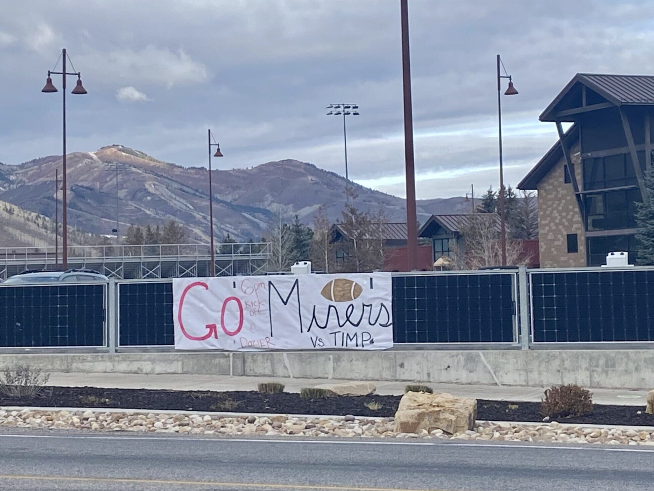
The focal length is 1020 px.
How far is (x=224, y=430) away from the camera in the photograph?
12513 millimetres

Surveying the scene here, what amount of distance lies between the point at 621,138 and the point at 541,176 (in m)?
8.41

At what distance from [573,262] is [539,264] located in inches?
315

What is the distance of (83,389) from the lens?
15.6 m

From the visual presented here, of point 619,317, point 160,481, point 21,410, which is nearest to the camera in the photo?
point 160,481

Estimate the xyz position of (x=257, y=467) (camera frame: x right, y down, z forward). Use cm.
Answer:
(-66, 210, 965)

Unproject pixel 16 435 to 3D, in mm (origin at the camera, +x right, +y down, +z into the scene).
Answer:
(-3681, 2247, 11999)

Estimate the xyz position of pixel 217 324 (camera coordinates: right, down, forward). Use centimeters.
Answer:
(-193, 139, 1789)

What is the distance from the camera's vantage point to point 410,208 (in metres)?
20.2

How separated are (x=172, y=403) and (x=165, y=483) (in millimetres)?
5553

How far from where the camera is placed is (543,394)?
15.1m

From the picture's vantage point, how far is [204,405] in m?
14.1

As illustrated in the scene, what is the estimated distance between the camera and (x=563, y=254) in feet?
195

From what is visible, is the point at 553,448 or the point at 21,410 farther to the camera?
the point at 21,410

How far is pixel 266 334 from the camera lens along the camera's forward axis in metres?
17.7

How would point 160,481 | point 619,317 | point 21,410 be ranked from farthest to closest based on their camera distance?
point 619,317 → point 21,410 → point 160,481

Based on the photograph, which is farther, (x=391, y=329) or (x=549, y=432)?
(x=391, y=329)

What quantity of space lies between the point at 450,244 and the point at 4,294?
5588 cm

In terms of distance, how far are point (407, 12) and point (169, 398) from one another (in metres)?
10.1

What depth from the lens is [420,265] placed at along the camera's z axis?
75.4 m

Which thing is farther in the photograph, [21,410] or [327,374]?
[327,374]

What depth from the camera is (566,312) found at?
16.5 m

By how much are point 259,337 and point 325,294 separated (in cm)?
139
